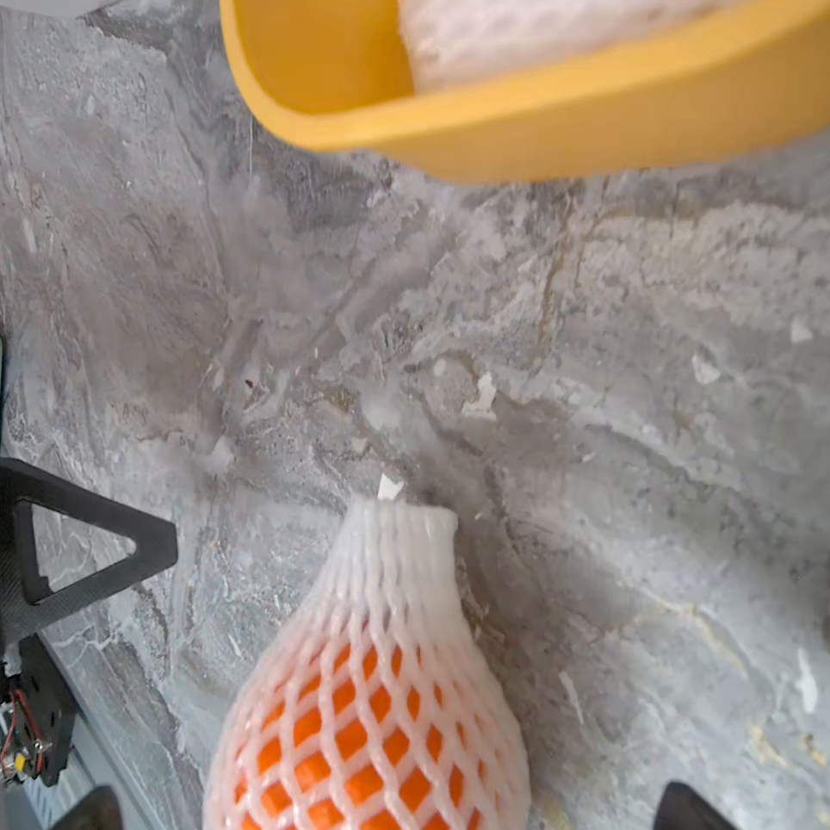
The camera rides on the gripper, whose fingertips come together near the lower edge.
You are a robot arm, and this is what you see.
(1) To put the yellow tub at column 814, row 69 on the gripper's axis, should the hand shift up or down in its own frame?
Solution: Up.
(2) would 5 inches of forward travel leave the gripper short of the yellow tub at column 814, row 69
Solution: No.
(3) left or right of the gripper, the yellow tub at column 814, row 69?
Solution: right
